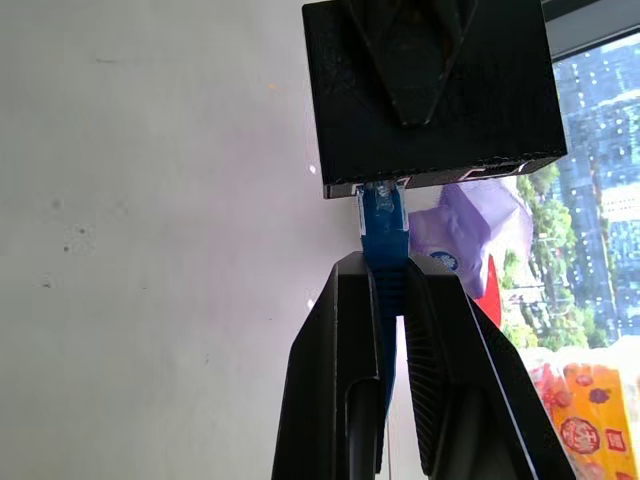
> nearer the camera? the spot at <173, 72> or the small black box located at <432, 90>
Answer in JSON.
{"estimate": "small black box located at <432, 90>"}
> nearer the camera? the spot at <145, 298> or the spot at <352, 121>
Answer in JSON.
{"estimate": "spot at <352, 121>"}
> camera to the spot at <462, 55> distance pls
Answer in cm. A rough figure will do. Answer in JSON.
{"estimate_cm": 8}
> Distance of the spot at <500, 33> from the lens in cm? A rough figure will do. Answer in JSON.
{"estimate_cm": 8}
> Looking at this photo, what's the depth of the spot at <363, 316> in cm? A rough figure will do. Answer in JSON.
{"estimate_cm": 7}
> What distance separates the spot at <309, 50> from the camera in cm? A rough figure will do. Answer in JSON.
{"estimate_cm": 8}
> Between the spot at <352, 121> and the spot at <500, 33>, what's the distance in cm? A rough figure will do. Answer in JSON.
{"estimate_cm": 4}
